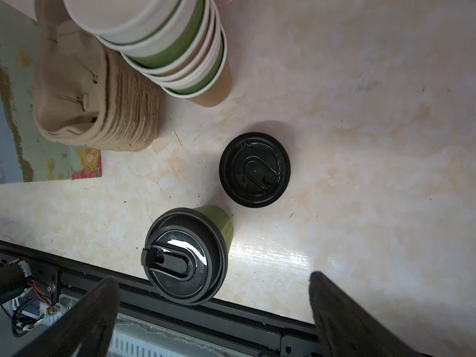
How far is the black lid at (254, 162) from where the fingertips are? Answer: Roughly 19.7 cm
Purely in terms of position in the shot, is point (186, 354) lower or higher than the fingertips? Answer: Lower
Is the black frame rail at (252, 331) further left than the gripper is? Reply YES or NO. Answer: NO
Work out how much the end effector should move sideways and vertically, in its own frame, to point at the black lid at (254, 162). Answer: Right by 5.2 cm / down by 2.4 cm
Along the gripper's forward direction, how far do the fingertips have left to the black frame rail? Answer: Roughly 10.2 cm
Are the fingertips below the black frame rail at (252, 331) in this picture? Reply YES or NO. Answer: NO
